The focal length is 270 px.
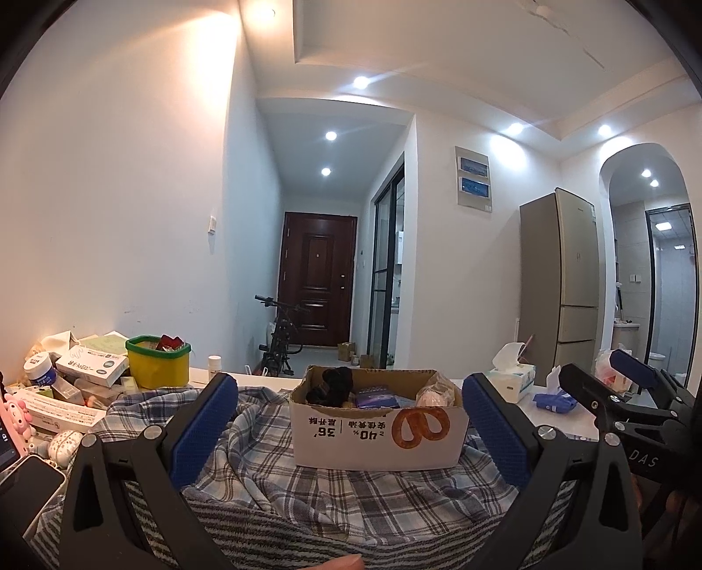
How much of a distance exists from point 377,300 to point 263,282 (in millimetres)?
1348

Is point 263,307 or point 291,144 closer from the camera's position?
point 291,144

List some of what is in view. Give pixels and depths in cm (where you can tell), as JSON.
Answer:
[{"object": "white cardboard box", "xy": [377, 434], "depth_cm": 27.5}, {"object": "crumpled blue plaid shirt", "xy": [307, 496], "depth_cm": 22.4}, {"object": "small white bottle", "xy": [214, 366]}, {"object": "phone", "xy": [26, 482]}, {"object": "yellow tub", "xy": [158, 366], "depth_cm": 39.8}, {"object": "blue packet", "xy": [377, 397], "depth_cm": 34.1}]

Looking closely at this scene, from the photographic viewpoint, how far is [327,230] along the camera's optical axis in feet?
14.108

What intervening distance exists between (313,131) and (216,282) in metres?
1.706

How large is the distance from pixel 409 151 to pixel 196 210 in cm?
162.0

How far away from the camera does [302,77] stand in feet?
4.789

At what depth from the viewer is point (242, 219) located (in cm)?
191.9

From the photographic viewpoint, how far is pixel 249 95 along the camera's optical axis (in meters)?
1.421

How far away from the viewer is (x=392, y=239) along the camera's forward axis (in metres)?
2.733

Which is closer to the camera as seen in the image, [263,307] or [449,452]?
[449,452]

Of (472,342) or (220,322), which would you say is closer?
(220,322)

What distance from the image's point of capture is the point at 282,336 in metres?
2.533

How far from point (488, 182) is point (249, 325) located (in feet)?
8.055

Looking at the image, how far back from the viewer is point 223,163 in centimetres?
132.2

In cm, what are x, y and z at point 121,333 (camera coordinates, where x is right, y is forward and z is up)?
(-71.3, 61.0, -11.5)

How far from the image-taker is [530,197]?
73.22 inches

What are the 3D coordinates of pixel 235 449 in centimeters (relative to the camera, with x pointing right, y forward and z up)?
(-12.7, 24.5, -17.0)
